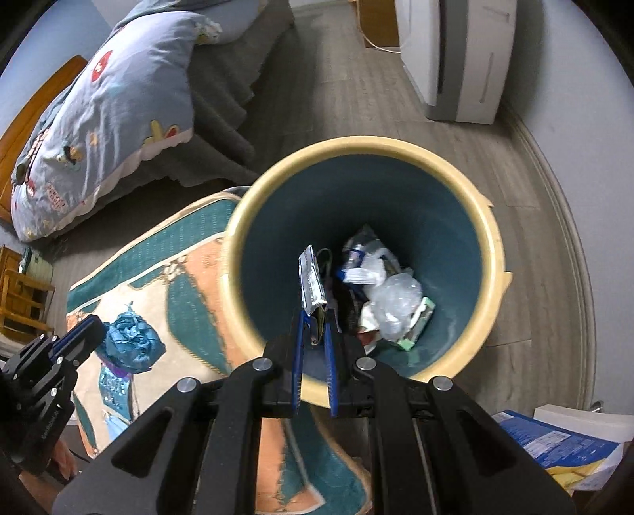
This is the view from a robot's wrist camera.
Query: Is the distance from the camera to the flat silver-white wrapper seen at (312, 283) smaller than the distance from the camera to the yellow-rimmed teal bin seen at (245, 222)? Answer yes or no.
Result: Yes
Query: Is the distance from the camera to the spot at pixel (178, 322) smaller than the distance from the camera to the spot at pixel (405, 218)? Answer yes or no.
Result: Yes
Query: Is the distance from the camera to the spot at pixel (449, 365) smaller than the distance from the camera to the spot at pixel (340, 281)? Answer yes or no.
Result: Yes
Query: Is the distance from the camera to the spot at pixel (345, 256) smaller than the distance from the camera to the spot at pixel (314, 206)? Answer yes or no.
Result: No
